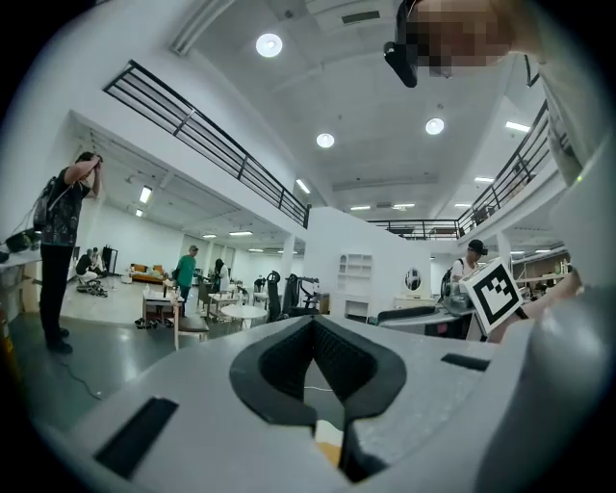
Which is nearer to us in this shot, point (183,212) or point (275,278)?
point (275,278)
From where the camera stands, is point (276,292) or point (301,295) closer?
point (276,292)
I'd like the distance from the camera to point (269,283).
roughly 5.8 feet
